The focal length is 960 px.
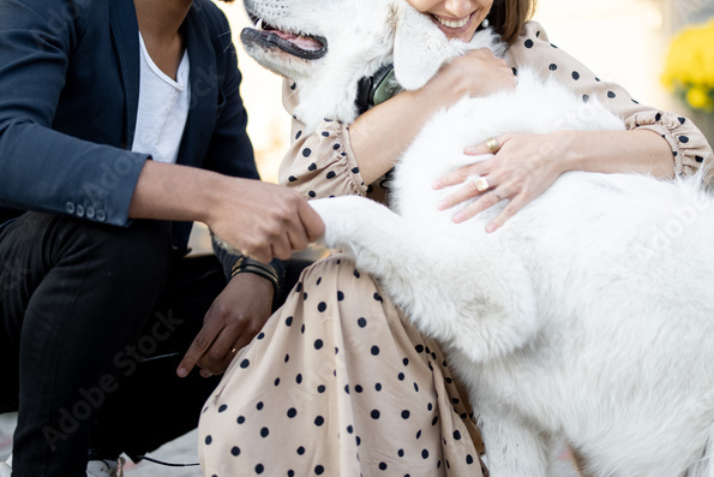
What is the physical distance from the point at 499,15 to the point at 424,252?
2.78 ft

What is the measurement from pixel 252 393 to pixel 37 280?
0.49 m

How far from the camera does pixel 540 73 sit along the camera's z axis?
2.29m

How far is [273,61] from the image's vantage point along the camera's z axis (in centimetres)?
227

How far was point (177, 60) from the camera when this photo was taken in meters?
2.41

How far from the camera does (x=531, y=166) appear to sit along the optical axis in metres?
1.88

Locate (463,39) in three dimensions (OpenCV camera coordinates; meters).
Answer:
(0.25, -0.47, 2.23)

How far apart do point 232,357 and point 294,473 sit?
40 centimetres

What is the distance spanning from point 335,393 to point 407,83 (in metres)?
0.68

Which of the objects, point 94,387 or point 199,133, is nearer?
point 94,387

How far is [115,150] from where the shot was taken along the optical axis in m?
1.78

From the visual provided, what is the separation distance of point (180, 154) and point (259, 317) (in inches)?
18.6

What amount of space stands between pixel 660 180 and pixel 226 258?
1060 mm

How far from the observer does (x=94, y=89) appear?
218 centimetres

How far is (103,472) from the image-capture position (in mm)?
2374

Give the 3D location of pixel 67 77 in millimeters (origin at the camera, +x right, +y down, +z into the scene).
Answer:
(-637, -356, 2150)

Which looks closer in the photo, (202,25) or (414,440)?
(414,440)

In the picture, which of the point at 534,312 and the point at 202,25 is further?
the point at 202,25

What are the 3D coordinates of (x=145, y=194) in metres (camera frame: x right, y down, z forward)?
(-0.38, -0.08, 1.77)

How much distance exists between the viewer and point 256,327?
2235mm

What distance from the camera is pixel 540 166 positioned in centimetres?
189
